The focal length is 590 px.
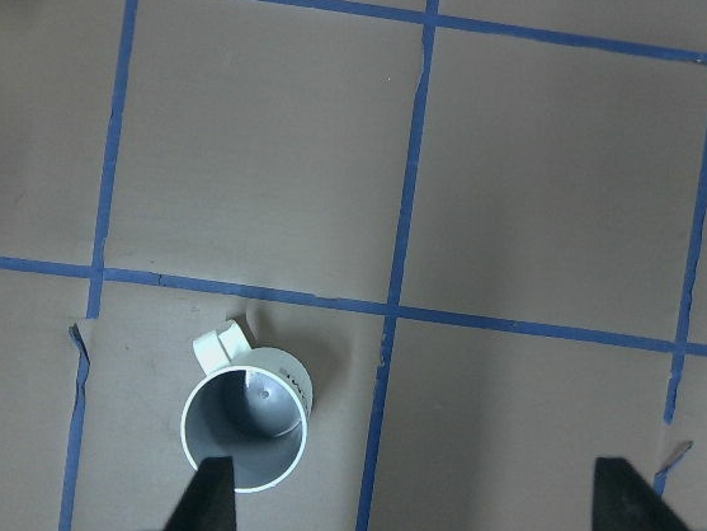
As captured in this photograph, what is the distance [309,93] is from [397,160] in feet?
0.297

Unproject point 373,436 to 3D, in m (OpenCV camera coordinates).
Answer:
(0.017, 0.141, 0.487)

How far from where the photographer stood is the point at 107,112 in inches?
18.76

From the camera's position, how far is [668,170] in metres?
0.478

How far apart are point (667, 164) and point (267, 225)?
1.093 feet

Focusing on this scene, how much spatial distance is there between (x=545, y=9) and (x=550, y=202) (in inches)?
6.20

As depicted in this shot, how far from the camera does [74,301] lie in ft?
1.584

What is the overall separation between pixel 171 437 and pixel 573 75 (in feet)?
1.455

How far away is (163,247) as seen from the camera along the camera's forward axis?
1.579 feet

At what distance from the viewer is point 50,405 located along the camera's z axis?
0.486 m

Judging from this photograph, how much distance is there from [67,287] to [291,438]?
0.718 feet

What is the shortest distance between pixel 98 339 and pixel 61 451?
9.7cm

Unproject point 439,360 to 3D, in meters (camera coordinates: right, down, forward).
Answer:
(0.071, 0.078, 0.484)

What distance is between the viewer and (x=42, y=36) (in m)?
0.474

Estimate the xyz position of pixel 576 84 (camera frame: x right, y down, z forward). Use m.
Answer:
(0.183, -0.148, 0.475)

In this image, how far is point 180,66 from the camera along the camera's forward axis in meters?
0.475

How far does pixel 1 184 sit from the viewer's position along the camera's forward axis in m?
0.479

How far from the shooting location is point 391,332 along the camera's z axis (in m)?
0.484
